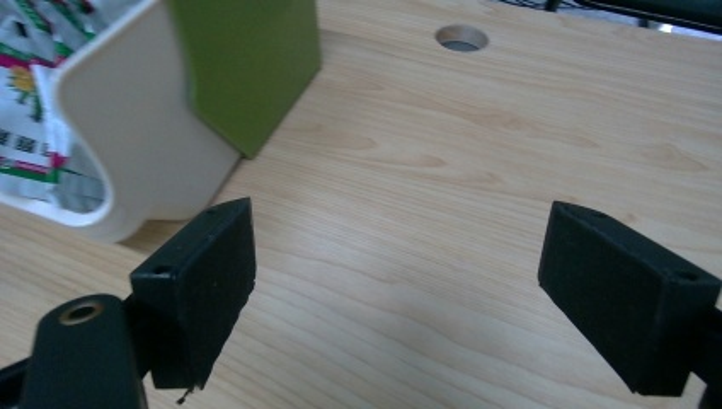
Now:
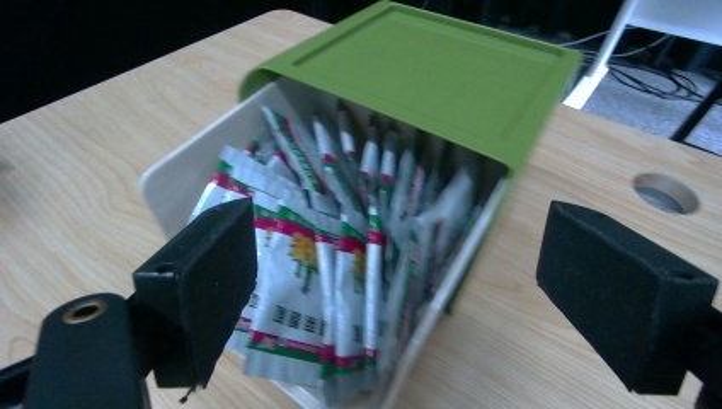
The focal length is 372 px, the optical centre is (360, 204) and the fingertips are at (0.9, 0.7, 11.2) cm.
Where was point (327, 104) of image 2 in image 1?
out of view
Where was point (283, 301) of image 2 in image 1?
[3, 124]
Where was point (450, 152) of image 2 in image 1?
out of view
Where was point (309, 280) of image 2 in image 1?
[40, 109]
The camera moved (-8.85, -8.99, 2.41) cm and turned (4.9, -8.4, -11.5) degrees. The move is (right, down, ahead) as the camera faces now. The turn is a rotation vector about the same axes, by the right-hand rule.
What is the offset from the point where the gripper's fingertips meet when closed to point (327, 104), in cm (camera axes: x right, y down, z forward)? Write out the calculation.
In image 1: out of view, so can't triangulate
Depth by eye ≈ 23.1 cm
Right of the camera = (x - centre x) · depth / focal length = (327 - 360) · 23.1 / 372 = -2.0 cm
Down from the camera = (y - centre y) · depth / focal length = (104 - 204) · 23.1 / 372 = -6.2 cm
From the fingertips = (right, down, depth) - fingertips = (-2.0, -6.2, 23.1) - (0.9, 0.7, 11.2) = (-2.9, -6.9, 11.9) cm
Between the fingers? no
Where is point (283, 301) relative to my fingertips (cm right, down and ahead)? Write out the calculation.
In image 1: (3, 124)
Lens distortion: small
With the camera's turn undone = (3, 124) rotated by (-4.9, 8.4, 11.5) degrees = (117, 108)
Parallax in y = 108 - 301 = -193 px
Pixels from centre = 108 - 204 = -96 px
Depth = (focal length · move down - pixels from centre · move ahead) / parallax = (372 · (-8.99) - (-96) · 2.41) / (-193) = (-3344.28 - (-231.36)) / (-193) = -3112.92 / (-193) = 16.1 cm
Right of the camera = (x - centre x) · depth / focal length = (283 - 360) · 16.1 / 372 = -3.3 cm
Down from the camera = (y - centre y) · depth / focal length = (301 - 204) · 16.1 / 372 = 4.2 cm
From the fingertips = (right, down, depth) - fingertips = (-3.3, 4.2, 16.1) - (0.9, 0.7, 11.2) = (-4.2, 3.5, 4.9) cm
Between the fingers? no
